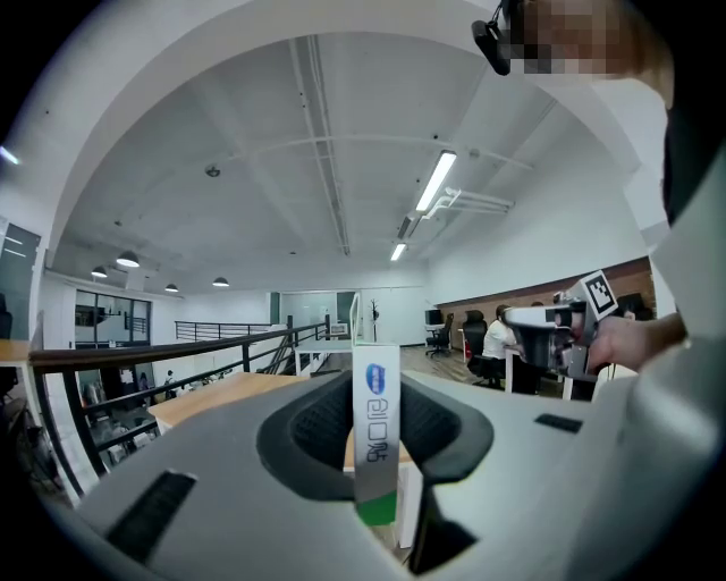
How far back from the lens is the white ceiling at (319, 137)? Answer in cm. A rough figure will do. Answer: 148 centimetres
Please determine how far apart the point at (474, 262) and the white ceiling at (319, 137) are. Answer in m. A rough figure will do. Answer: 3.72 metres
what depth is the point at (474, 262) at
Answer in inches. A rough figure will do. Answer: 137 inches
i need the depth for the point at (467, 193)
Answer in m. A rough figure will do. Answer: 2.09 metres
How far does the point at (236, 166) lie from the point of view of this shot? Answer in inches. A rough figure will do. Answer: 78 inches
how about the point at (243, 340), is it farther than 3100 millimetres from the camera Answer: no
